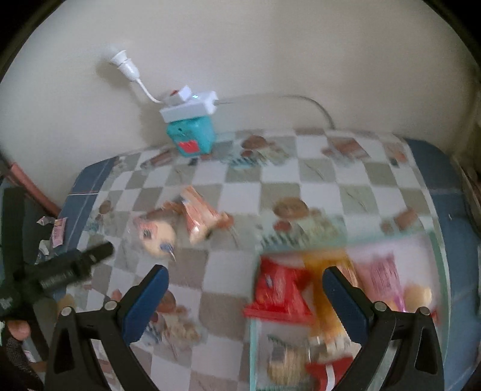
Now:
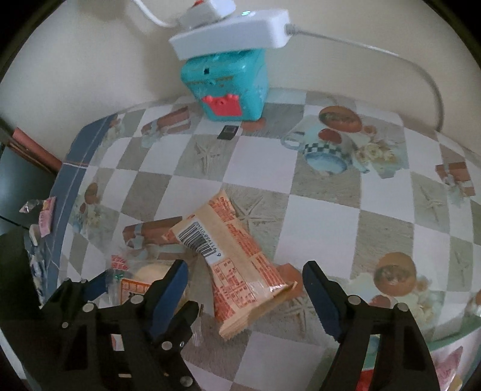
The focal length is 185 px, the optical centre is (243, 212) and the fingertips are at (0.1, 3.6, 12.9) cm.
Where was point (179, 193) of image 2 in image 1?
[168, 194]
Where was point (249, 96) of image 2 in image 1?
[201, 140]
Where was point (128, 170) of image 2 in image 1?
[134, 189]
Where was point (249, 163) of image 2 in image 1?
[204, 174]
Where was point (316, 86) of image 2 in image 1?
[241, 127]
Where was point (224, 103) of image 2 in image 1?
[190, 145]
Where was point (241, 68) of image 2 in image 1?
[196, 126]
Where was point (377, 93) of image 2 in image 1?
[277, 121]
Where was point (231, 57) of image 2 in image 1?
[191, 121]
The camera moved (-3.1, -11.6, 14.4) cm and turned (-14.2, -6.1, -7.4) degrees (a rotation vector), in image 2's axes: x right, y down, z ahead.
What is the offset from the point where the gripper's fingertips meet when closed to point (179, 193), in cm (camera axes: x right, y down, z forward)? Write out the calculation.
Match in image 1: (168, 194)
Lens distortion: small
Corrected for the turn = (168, 194) rotated by (14.2, 6.1, 7.4) degrees = (192, 138)
Parallax in y = 138 - 193 = -55 px
Pixels from centre = 138 - 212 = -74 px
Depth = (focal length * move down - pixels from centre * move ahead) / parallax = (185 * (-11.6) - (-74) * 14.4) / (-55) = (-2146 - (-1065.6)) / (-55) = -1080.4 / (-55) = 19.6 cm
Right of the camera ~ -7.2 cm
Down from the camera ~ -2.1 cm
From the fingertips = (right, down, depth) - fingertips = (-7.2, -2.1, 19.6) - (0.1, 3.6, 12.9) = (-7.3, -5.7, 6.7) cm
Between the fingers? no
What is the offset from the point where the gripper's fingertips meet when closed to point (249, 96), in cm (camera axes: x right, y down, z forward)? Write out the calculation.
Match in image 1: (201, 140)
Lens distortion: too large to triangulate
Depth by eye ~ 16.1 cm
Right of the camera ~ 0.6 cm
Down from the camera ~ -11.7 cm
From the fingertips = (right, down, depth) - fingertips = (0.6, -11.7, 16.1) - (0.1, 3.6, 12.9) = (0.5, -15.3, 3.2) cm
Between the fingers? no
